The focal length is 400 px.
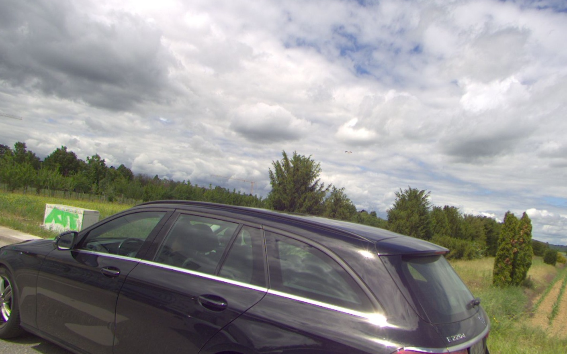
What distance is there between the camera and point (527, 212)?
19532 mm

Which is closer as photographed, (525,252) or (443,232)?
(525,252)

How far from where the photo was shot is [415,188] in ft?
106

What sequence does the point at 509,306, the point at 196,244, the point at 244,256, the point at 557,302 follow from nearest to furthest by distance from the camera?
the point at 196,244 < the point at 244,256 < the point at 509,306 < the point at 557,302

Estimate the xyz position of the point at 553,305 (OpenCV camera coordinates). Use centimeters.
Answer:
(1379, 630, 1924)

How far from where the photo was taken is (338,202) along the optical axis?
22141 millimetres

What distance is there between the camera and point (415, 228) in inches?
1205

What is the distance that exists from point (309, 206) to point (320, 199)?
4.40 ft

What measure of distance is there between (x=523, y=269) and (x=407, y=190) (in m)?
13.5

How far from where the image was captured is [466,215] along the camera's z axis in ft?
160

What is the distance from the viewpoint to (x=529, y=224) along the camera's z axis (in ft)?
63.4

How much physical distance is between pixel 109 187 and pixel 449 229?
1873 inches

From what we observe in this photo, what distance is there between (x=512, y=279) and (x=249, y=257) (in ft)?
64.8

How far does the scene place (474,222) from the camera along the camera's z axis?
158ft

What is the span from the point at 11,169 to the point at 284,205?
48.7 m

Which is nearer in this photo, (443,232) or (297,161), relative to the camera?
(297,161)

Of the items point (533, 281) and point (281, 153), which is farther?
point (533, 281)

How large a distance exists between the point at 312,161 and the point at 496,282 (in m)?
11.0

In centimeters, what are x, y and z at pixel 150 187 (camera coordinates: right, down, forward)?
(-2429, 200, 7396)

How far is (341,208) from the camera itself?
2181cm

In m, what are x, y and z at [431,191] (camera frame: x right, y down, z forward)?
(12.10, 1.16, 31.96)

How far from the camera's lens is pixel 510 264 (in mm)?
18953

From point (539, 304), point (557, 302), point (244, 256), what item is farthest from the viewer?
point (557, 302)
